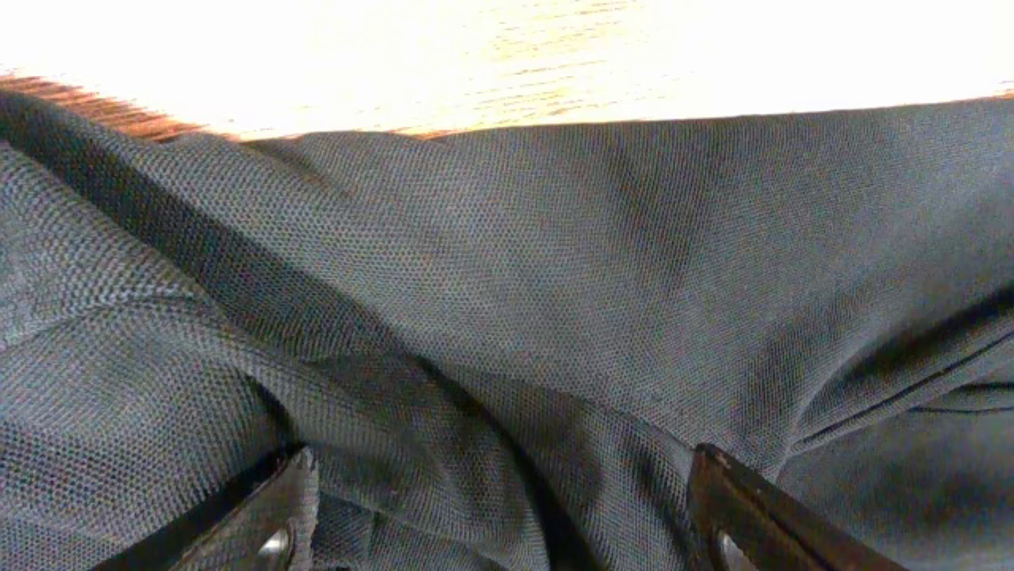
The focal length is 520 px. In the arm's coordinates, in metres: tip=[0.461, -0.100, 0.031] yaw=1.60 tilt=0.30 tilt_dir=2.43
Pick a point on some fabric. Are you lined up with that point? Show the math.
Fabric: pixel (501, 310)
Where the gripper would land: (479, 399)
Gap right in the picture: about 0.006 m
Gap up in the picture: about 0.023 m
Picture right, in the arm's axes = (cos(yaw), sin(yaw)) = (cos(1.60), sin(1.60)) = (-0.029, 1.000)
Picture up, in the arm's axes = (-sin(yaw), cos(yaw)) = (-1.000, -0.029)
Move = gap right * picture right + gap up * picture up = 0.006 * (-0.029, 1.000) + 0.023 * (-1.000, -0.029) = (-0.023, 0.005) m
Target = tip + move = (0.461, -0.100) + (-0.023, 0.005) = (0.438, -0.095) m
Distance to move = sqrt((-0.023)^2 + 0.005^2) = 0.024 m
Lined up (within 0.02 m)? 0.024 >= 0.02, so no
